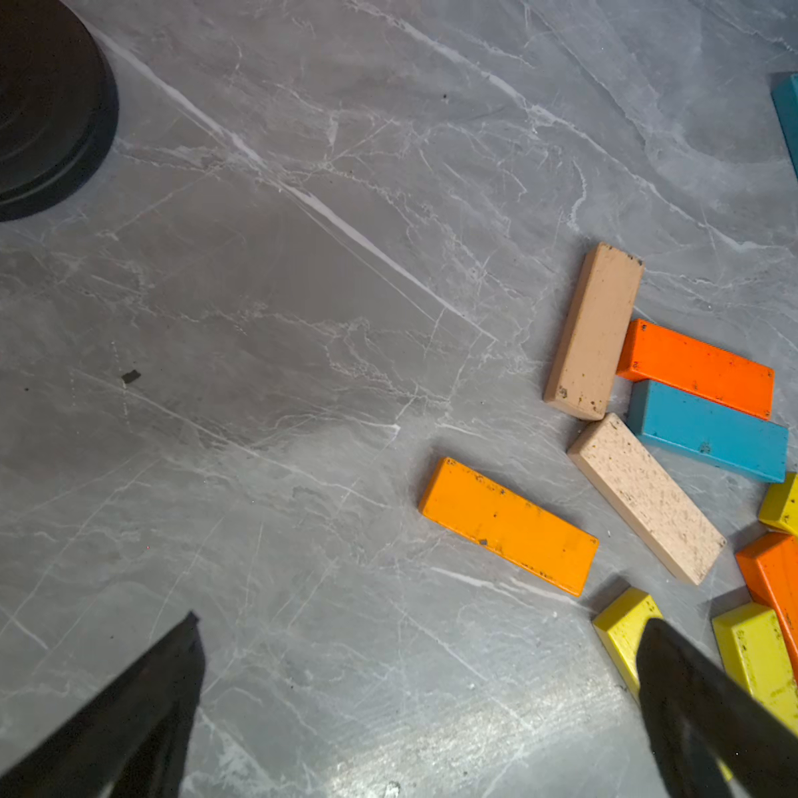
axial distance tip to the orange block located at 773,563 ... 11 cm.
the blue block located at 675,419 horizontal side vs hand ... Right.
the orange block located at 773,563 L/R of the jaws ... Right.
jaw tips to the blue block located at 675,419 forward along the approach axis ... 14 cm.
the orange-yellow block located at 467,503 left-right offset from the jaws ... Right: 2 cm.
